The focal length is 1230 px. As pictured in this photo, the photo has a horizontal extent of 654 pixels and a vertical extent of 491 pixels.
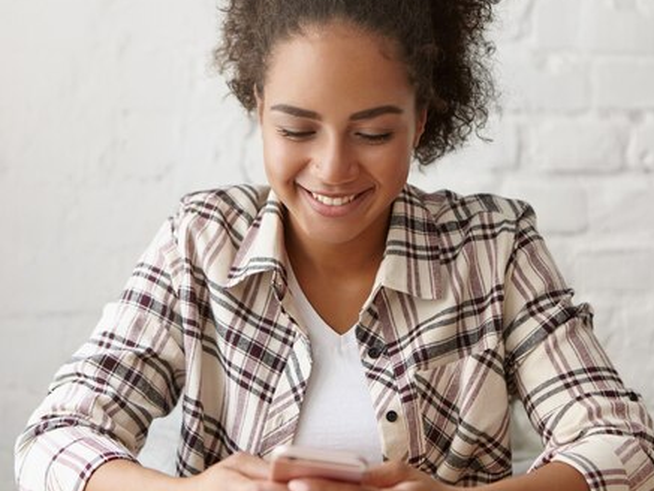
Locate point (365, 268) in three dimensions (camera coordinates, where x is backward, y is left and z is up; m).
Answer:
(-1.57, -0.05, -0.03)

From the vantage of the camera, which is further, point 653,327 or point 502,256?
point 653,327

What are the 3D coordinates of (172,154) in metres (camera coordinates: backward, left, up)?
(-2.05, 0.26, 0.15)

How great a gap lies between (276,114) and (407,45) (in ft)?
0.59

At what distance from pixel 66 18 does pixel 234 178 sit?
0.38 m

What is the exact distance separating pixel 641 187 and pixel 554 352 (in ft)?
2.29

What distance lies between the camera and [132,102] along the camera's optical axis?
2.04 metres

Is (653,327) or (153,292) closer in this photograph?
(153,292)

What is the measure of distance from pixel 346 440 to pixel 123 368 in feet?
0.90

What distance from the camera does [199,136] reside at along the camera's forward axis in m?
2.05

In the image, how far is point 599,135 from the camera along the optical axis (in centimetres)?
205

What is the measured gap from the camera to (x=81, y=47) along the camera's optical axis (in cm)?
204

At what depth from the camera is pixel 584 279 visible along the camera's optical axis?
6.74 ft

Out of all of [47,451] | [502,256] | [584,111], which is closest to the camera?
[47,451]

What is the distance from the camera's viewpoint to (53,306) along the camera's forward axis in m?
2.05

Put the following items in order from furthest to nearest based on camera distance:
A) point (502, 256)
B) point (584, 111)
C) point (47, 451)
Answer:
point (584, 111), point (502, 256), point (47, 451)

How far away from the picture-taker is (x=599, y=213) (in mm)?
2050

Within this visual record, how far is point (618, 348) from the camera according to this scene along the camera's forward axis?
6.77 ft

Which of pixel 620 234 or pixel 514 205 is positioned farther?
pixel 620 234

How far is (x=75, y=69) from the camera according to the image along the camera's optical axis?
6.67 feet

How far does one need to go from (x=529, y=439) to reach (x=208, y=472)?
913 mm

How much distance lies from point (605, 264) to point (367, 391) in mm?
740

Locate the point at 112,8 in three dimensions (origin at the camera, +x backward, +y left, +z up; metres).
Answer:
(-2.04, 0.35, 0.39)
